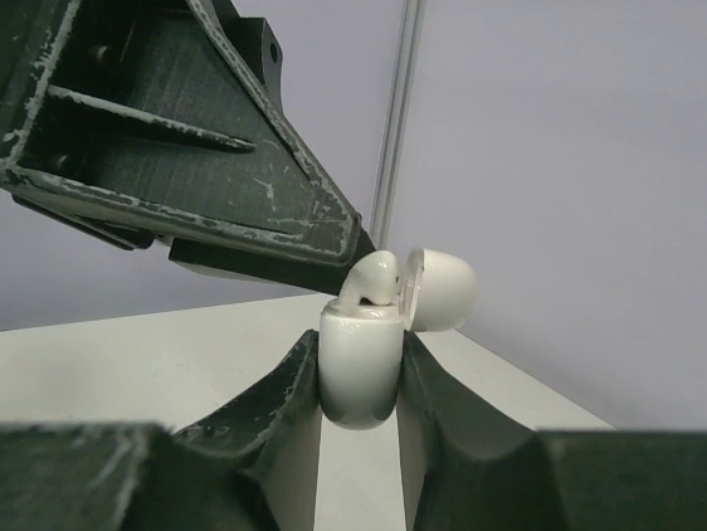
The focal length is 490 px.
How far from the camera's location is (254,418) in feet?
0.266

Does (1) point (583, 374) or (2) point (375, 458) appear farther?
(1) point (583, 374)

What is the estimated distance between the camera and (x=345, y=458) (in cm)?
49.6

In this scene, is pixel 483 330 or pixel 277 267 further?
pixel 483 330

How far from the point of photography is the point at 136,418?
0.510 metres

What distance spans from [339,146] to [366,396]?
2.759 feet

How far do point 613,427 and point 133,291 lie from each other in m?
0.740

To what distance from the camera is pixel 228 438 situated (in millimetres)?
70

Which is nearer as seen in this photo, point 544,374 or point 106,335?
point 106,335

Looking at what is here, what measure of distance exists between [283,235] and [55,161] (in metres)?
0.060

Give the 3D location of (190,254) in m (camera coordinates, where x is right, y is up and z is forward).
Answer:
(-0.054, 0.003, 0.165)

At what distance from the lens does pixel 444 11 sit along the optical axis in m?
0.844

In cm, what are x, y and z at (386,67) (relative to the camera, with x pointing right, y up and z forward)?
(6.2, 36.5, 91.3)

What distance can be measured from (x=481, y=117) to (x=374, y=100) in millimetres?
224

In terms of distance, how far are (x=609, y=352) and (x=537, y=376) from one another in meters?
0.123

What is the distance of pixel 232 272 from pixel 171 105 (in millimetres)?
57

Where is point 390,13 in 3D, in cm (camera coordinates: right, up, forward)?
(6.6, 44.8, 88.0)

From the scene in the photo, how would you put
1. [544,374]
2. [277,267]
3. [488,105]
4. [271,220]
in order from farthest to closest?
[488,105]
[544,374]
[277,267]
[271,220]

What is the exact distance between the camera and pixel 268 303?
0.833 metres

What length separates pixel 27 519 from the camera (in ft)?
0.100

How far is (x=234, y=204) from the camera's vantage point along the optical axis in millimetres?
121

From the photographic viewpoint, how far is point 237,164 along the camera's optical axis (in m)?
0.123

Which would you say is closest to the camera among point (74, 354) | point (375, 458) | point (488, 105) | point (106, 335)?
point (375, 458)
